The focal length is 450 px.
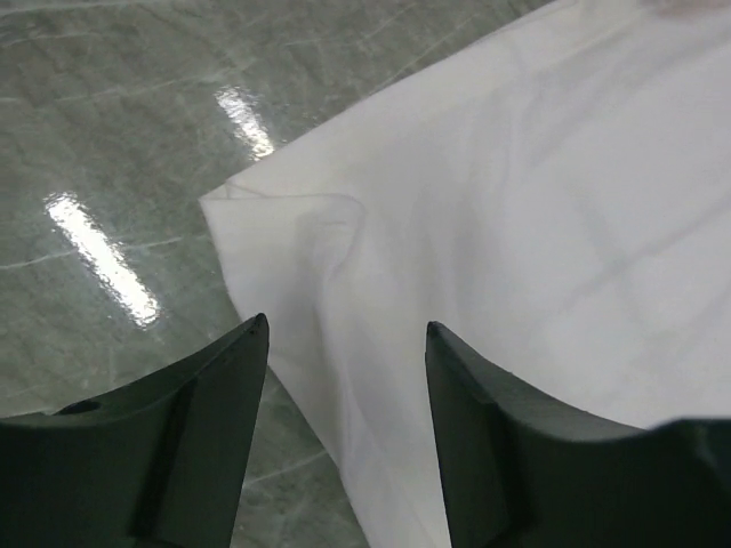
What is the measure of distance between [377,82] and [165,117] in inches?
4.07

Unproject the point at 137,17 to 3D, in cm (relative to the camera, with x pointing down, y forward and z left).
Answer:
(-11.6, 19.7, 10.1)

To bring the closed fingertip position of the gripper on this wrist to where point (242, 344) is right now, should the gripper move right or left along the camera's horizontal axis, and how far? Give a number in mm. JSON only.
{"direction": "left", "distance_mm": 27}

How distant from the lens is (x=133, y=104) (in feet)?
0.656

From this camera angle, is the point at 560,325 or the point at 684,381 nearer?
the point at 560,325

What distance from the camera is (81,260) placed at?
200mm

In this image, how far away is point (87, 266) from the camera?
20.1 cm

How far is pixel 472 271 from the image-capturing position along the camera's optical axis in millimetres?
246

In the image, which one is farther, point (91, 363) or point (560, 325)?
point (560, 325)

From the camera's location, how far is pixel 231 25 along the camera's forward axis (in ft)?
0.677

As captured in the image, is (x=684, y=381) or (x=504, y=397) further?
(x=684, y=381)

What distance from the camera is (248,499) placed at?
228 millimetres

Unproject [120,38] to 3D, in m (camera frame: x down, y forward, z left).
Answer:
(-0.106, 0.196, 0.108)

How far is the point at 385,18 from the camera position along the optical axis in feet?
0.732

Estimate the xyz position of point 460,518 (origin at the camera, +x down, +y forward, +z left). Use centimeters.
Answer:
(5.3, 9.8, -2.1)

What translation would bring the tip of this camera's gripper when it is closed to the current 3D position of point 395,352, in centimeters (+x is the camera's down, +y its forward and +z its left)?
(2.3, 9.1, -2.3)

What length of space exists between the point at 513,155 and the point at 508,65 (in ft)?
0.158

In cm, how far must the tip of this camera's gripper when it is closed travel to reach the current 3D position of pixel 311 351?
8.5

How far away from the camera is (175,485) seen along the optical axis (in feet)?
0.262

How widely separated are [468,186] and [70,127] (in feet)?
0.631

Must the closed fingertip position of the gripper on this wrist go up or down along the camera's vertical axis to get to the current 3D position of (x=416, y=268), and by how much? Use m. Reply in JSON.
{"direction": "up", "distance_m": 0.022}

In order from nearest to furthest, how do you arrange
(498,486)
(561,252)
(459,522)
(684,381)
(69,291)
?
(498,486) < (459,522) < (69,291) < (561,252) < (684,381)

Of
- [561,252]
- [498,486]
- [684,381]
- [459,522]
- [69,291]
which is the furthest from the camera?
[684,381]

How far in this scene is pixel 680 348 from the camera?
28.7cm

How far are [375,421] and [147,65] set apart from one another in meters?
0.206

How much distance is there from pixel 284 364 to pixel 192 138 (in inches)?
4.63

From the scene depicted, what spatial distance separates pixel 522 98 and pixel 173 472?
0.245m
